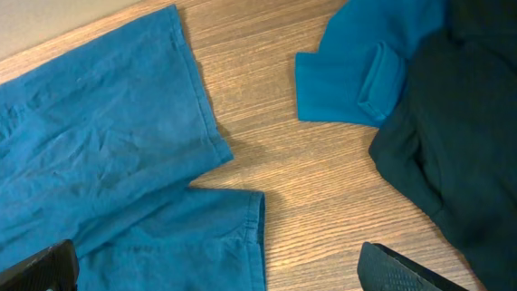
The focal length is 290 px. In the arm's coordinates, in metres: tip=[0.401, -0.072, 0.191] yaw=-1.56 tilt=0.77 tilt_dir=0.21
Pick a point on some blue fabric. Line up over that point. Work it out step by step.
Blue fabric: at (350, 76)
Where the gripper would land: (264, 250)
Gap right in the image ≈ 0.097 m
Gap up in the image ≈ 0.171 m
Image right, in the arm's axes = (cos(yaw), sin(yaw)) = (cos(-1.56), sin(-1.56)) = (0.011, -1.000)
Image up, in the arm's axes = (-sin(yaw), cos(yaw)) = (1.000, 0.011)
Move = gap right × image right + gap up × image up = 0.097 × (0.011, -1.000) + 0.171 × (1.000, 0.011) = (0.172, -0.095) m
Goal = tip + move = (0.401, -0.072) + (0.172, -0.095) = (0.573, -0.167) m
Distance to move = √(0.172² + (-0.095)²) = 0.196 m
Lined up before moving (within 0.02 m)? 0.196 ≥ 0.02, so no
